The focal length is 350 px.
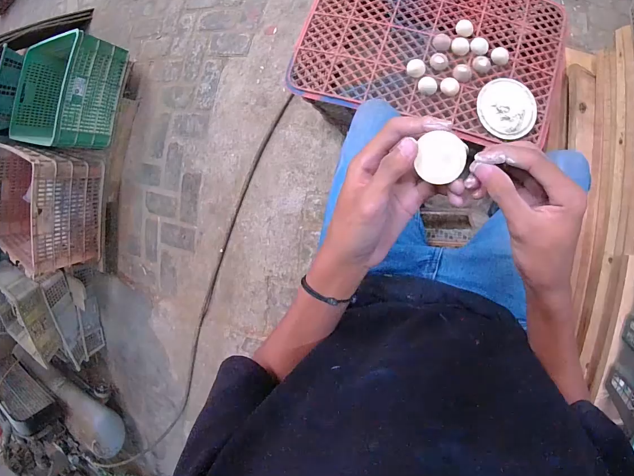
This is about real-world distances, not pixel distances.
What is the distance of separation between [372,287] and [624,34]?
860 mm

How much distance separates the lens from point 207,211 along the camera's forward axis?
122.3 cm

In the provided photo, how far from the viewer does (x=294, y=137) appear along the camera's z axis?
1.068m

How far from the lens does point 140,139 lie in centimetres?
128.7

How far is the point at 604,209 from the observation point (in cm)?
63.7

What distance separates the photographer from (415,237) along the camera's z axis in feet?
1.674

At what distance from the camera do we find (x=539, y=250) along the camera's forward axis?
202mm

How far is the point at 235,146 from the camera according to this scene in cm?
114.8

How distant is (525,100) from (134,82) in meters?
1.466

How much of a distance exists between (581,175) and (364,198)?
1.421 ft

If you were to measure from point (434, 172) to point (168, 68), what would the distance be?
1338 millimetres

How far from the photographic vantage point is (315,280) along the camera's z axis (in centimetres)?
30.0

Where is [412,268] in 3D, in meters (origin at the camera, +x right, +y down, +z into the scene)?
(0.134, 0.044, 0.479)

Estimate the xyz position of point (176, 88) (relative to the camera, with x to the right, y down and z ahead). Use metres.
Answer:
(-0.585, -0.550, 1.194)

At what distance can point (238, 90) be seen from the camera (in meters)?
1.119

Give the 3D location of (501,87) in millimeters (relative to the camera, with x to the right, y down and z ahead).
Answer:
(352, -302, 569)

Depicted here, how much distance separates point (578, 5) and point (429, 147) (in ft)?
3.831

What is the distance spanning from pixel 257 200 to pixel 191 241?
13.65 inches
